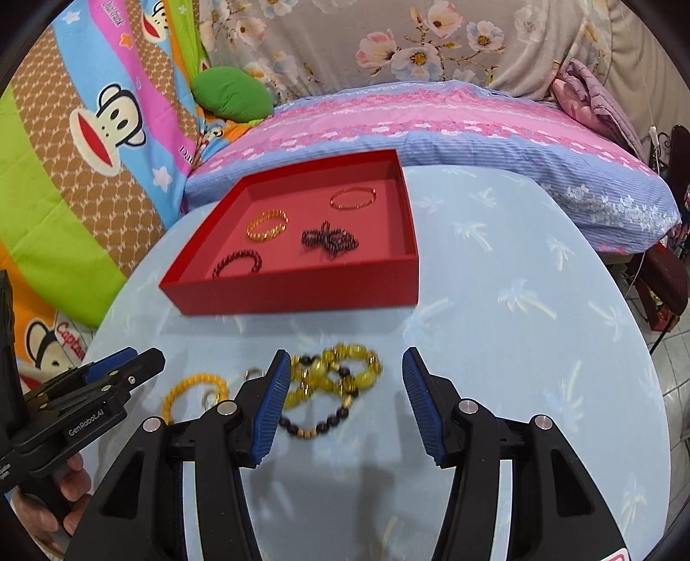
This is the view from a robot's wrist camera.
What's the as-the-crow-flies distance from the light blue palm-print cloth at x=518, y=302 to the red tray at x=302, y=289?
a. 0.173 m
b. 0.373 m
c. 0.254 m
a

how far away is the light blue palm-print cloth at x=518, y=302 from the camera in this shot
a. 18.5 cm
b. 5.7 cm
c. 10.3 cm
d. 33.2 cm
a

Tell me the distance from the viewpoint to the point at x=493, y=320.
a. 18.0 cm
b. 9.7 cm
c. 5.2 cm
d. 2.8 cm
a

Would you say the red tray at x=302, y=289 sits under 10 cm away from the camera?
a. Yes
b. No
b

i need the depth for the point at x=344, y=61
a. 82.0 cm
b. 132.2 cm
a

